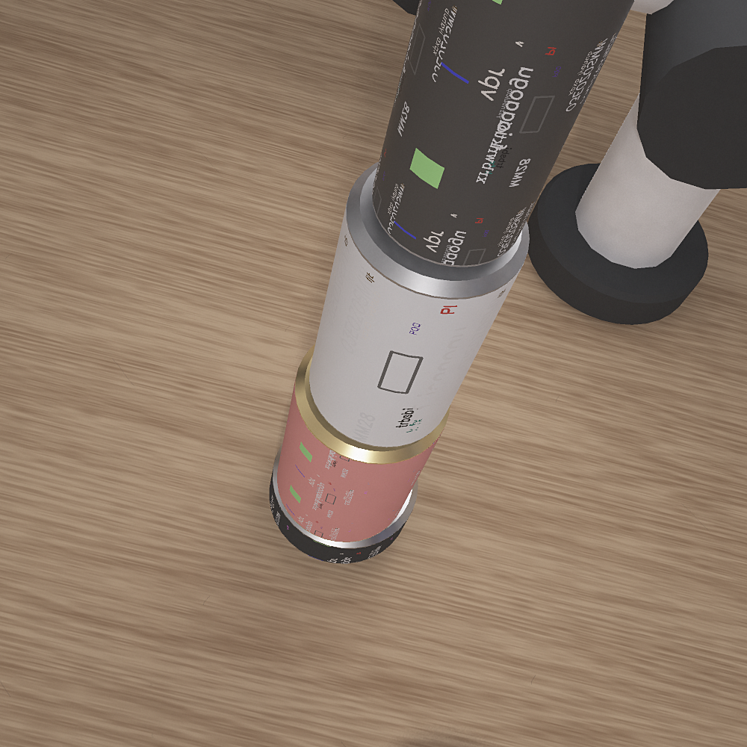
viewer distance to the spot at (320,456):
40.2 centimetres
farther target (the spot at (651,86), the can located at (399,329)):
the spot at (651,86)
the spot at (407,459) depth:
39.6 centimetres
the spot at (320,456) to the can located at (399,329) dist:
11.2 centimetres
